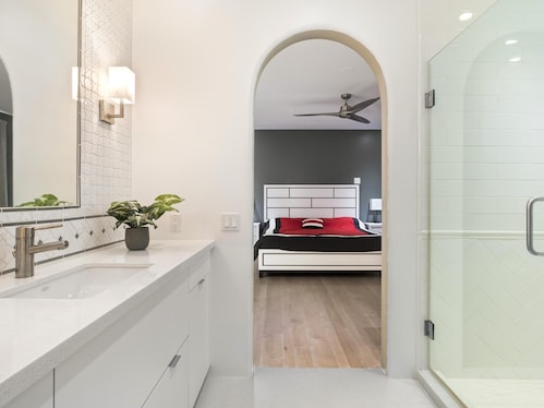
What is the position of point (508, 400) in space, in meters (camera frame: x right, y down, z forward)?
(1.18, 0.98, 1.76)

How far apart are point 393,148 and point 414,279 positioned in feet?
2.80

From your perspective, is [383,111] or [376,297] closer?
[383,111]

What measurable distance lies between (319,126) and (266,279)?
3.22m

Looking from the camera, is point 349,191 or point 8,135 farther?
point 349,191

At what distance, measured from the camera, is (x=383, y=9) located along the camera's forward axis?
89.0 inches

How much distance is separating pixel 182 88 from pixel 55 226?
1.28 m

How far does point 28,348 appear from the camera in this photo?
615mm

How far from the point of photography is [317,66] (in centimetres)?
400

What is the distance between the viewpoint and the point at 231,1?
2265 millimetres

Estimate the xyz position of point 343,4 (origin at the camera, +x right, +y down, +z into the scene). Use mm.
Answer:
(468, -1295, 2265)

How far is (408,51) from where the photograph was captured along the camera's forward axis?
2266 millimetres

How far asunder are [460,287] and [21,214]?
225cm

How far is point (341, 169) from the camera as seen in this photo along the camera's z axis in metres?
6.93

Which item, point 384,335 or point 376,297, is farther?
point 376,297

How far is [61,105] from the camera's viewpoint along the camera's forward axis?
1.56 metres

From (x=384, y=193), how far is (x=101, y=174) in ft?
5.69

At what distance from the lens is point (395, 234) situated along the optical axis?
224 centimetres

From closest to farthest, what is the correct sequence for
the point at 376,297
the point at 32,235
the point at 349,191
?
the point at 32,235
the point at 376,297
the point at 349,191

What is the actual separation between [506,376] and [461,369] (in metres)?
0.23

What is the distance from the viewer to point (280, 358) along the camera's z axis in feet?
8.26

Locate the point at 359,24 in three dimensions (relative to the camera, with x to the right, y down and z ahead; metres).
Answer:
(0.57, -1.16, 2.26)

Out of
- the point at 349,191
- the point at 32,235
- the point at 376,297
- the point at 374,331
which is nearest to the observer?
the point at 32,235
